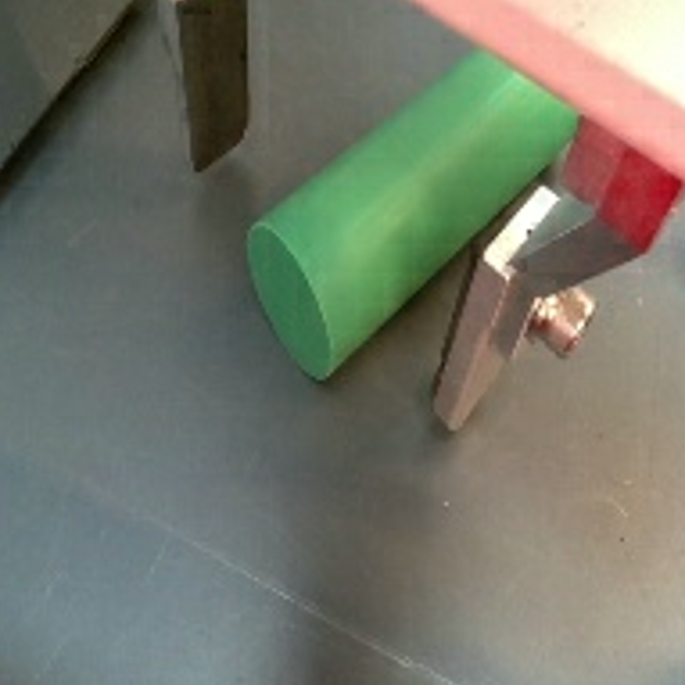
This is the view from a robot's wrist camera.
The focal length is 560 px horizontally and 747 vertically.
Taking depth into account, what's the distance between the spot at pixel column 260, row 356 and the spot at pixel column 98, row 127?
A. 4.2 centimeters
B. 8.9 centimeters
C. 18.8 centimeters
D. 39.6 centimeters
B.

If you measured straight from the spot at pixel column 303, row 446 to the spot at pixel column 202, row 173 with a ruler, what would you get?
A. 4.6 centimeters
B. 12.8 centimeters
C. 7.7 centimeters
C.

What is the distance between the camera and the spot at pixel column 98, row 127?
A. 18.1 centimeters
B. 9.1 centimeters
A.

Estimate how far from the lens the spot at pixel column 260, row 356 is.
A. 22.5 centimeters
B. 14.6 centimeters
B.

